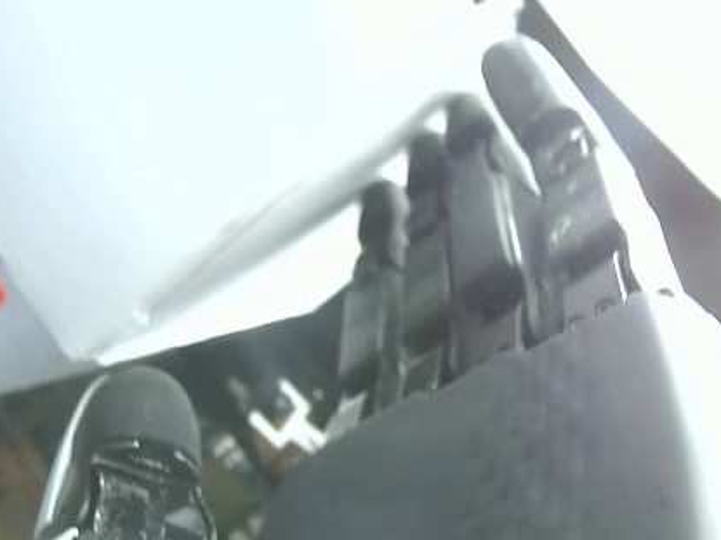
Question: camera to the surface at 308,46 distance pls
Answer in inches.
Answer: 4.9 inches

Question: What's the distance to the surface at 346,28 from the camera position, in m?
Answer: 0.124 meters

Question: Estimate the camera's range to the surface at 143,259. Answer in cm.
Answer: 13.6 centimeters

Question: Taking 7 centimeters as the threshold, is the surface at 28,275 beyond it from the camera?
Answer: yes

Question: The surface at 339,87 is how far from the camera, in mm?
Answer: 124 millimeters

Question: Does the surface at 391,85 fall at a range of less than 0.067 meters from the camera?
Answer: no

